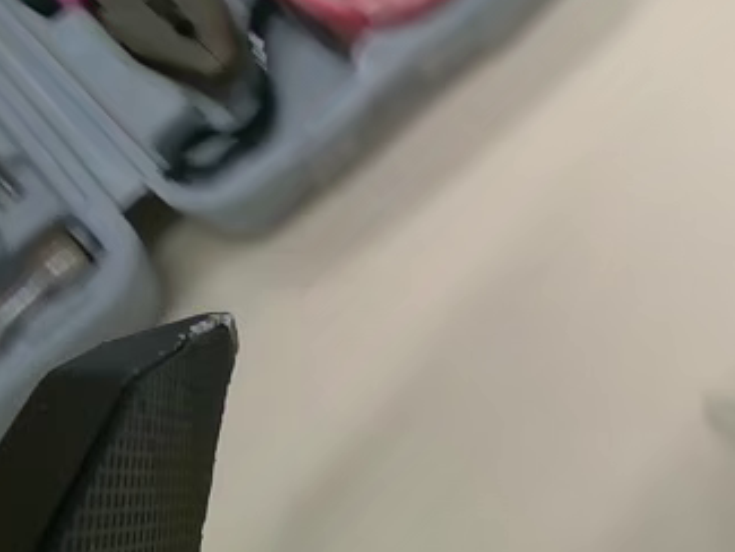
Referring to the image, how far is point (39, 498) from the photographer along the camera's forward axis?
64 millimetres

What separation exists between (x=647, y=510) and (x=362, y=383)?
5.9 centimetres

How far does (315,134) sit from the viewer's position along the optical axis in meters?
0.194

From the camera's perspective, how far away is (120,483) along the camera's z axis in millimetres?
71

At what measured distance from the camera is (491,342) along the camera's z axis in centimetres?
17.5

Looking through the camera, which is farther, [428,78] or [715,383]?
[428,78]

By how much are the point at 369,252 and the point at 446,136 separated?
0.107 ft

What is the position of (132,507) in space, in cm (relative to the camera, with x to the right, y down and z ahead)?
(-1.8, 1.8, 7.3)

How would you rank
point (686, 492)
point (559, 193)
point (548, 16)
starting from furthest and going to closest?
point (548, 16)
point (559, 193)
point (686, 492)

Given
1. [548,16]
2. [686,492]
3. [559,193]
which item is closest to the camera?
[686,492]

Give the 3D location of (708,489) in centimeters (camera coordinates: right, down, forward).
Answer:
(5.8, 3.6, 14.8)

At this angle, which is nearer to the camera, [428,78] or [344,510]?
[344,510]

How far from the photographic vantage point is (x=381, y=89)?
196mm

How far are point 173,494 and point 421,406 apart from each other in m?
0.094

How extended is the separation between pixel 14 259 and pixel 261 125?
0.061m

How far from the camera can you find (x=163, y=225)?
8.37 inches

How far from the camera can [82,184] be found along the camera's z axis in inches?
7.85

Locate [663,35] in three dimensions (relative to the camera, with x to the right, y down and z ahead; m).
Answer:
(0.068, -0.056, 0.198)

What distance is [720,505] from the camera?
0.145 meters

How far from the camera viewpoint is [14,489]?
0.212 ft

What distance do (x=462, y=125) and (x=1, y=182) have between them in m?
0.106

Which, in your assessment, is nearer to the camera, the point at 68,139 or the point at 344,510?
the point at 344,510

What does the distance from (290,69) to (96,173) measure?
0.166 feet
